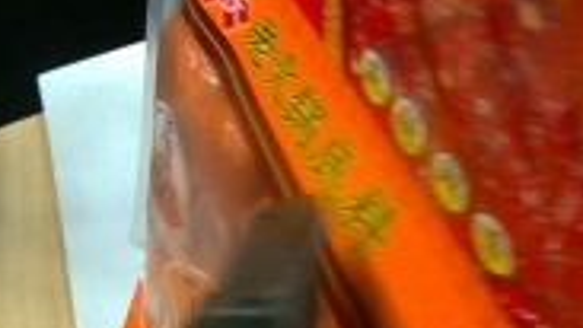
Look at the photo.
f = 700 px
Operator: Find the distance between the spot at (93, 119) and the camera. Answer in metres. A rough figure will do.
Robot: That's 0.46 m.
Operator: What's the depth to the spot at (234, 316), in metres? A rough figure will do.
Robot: I'd estimate 0.08 m.
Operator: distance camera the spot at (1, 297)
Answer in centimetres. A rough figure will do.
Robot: Close to 36 cm.
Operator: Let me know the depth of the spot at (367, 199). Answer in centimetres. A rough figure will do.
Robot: I'd say 13 cm.
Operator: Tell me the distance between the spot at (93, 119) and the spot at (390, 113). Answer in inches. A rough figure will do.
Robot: Roughly 14 in.
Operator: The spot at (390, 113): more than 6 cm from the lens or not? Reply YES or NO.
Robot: YES
